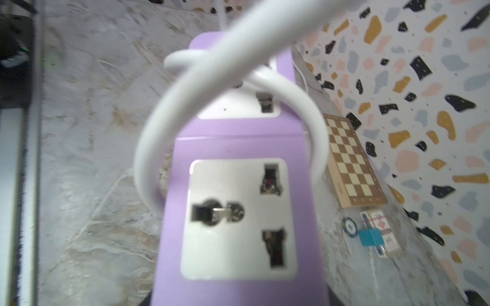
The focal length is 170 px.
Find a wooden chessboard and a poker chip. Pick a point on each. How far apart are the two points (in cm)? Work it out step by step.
Wooden chessboard: pixel (358, 188), depth ≈ 39.8 cm
Poker chip: pixel (349, 225), depth ≈ 37.7 cm
Gap in the image plane ≈ 7.9 cm
Depth gap = 39.8 − 37.7 = 2.1 cm
Total distance = √(gap in the image plane² + depth gap²) = √(7.9² + 2.1²) = 8.2 cm
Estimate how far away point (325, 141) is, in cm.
7.1
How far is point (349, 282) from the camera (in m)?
0.320
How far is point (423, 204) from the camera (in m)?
0.448
